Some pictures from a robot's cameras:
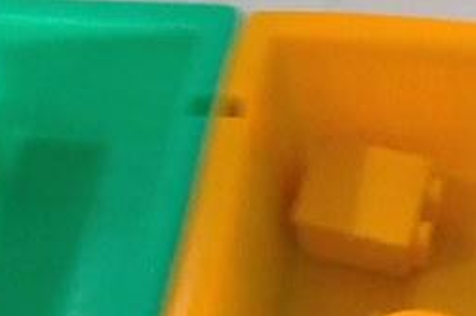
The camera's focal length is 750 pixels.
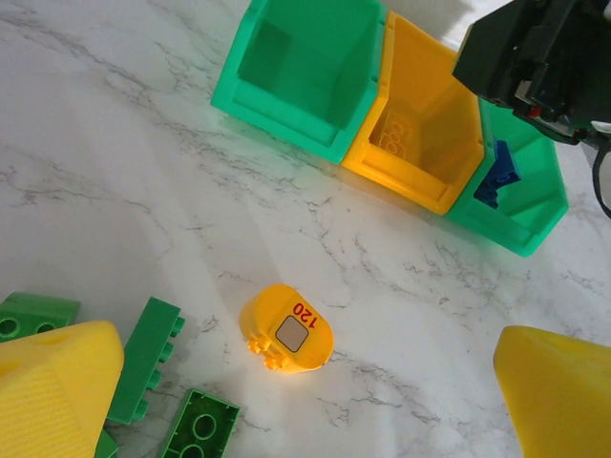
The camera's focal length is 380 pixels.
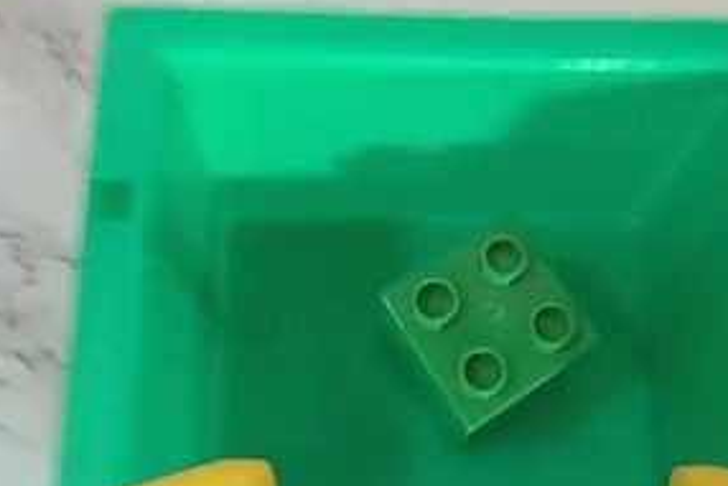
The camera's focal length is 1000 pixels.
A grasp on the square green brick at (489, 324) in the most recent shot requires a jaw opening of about 3 cm.
